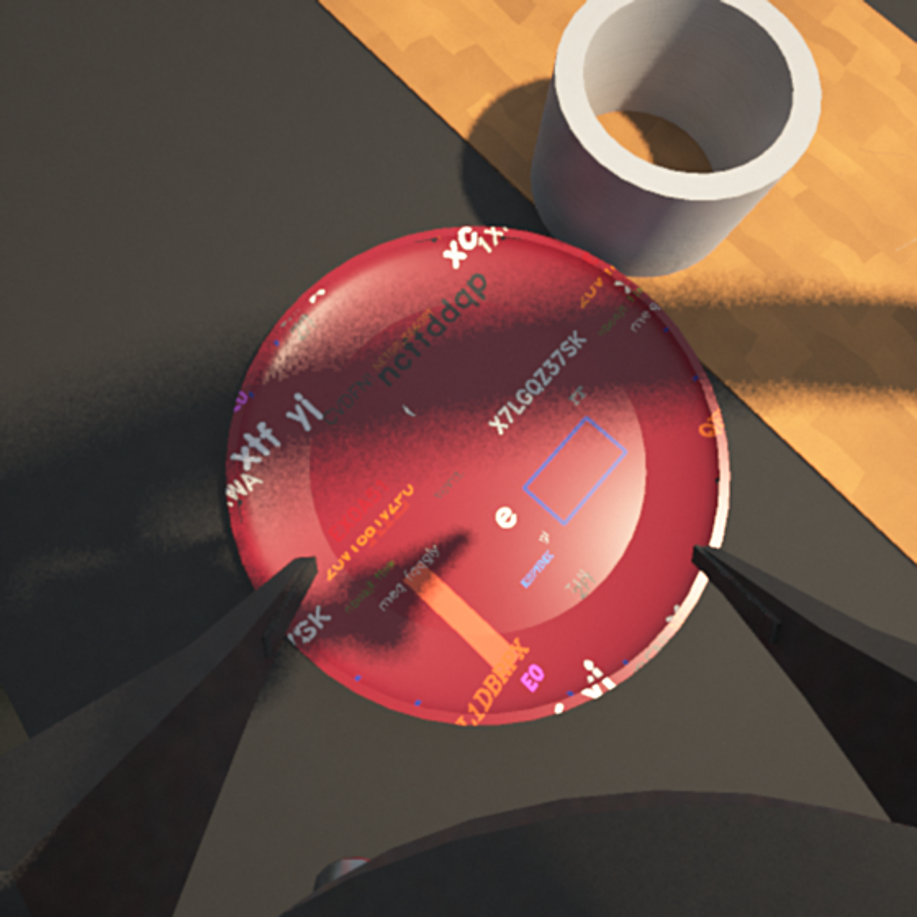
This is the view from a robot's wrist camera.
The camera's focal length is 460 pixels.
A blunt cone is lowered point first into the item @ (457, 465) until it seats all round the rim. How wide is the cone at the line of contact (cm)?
~18cm
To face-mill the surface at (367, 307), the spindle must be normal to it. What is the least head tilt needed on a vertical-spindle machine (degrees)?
~21 deg
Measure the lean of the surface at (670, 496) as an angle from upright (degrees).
~70 deg
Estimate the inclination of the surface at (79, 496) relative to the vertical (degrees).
~90 deg
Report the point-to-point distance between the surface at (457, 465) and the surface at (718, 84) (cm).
~19cm
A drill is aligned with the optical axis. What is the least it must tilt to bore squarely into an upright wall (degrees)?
~81 deg
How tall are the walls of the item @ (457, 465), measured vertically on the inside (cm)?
~1cm
